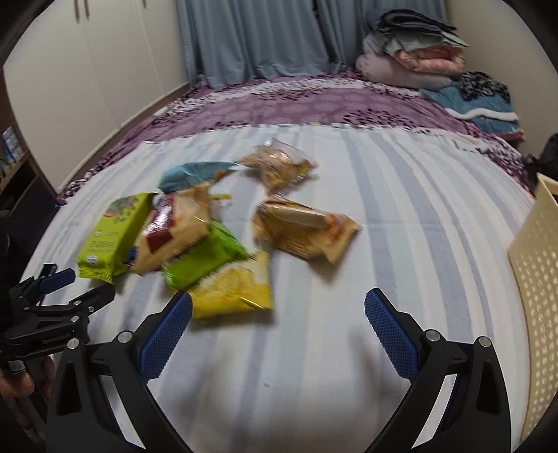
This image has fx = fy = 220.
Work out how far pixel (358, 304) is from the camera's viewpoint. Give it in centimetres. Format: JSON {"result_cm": 15.5}
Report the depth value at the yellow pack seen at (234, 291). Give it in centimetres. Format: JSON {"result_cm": 14.7}
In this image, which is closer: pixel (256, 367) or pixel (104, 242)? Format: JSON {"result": "pixel (256, 367)"}
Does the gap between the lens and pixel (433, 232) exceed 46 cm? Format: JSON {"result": false}
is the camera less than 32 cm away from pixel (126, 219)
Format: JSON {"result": true}
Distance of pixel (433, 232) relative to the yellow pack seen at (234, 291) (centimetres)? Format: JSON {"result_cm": 20.4}
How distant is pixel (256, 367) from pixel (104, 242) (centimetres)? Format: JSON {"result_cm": 22.9}
